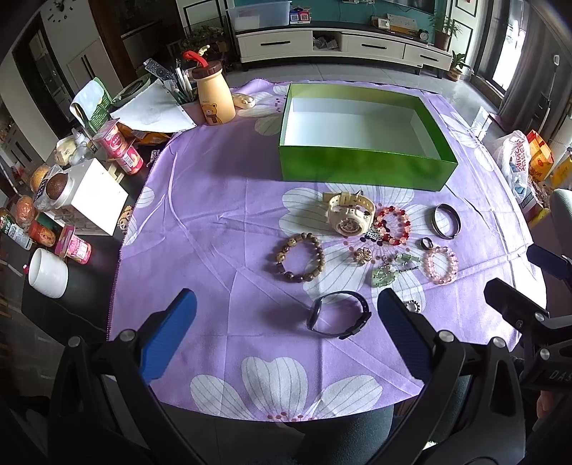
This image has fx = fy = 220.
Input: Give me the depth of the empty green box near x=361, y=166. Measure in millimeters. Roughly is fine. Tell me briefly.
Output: Roughly 291mm.
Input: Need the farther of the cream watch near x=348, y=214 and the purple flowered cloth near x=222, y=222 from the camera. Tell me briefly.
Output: Farther: the purple flowered cloth
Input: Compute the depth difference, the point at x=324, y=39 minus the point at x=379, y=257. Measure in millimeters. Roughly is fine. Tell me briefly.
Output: About 1075mm further away.
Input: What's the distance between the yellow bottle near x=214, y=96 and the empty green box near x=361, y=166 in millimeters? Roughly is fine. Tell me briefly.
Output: approx 323mm
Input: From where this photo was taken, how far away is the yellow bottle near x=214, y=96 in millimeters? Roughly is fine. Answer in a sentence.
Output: It's 376mm away.
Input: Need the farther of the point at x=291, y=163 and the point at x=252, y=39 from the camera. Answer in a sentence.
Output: That's the point at x=252, y=39.
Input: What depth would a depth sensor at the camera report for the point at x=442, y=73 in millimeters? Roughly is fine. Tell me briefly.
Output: 1425mm, roughly.
